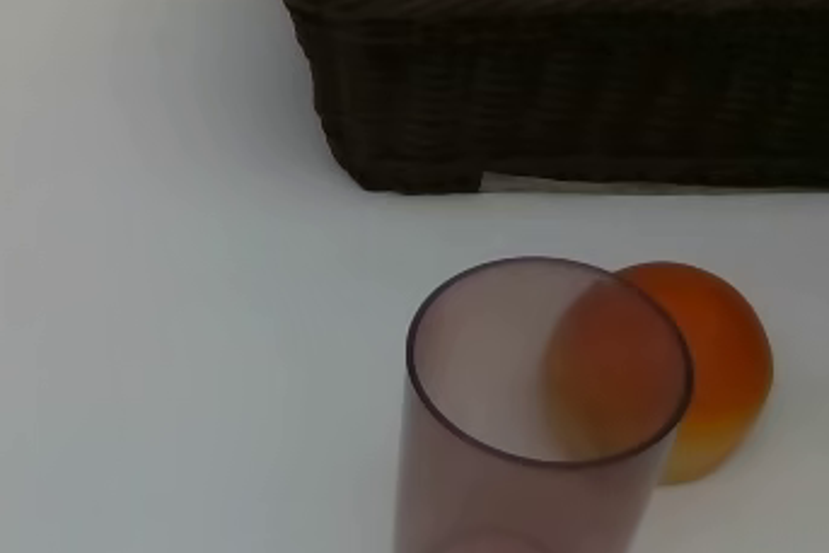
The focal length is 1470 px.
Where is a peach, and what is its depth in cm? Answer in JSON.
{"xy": [714, 363], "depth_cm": 43.9}
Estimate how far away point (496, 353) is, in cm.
40.2
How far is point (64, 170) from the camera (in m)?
0.55
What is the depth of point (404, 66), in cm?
47.1
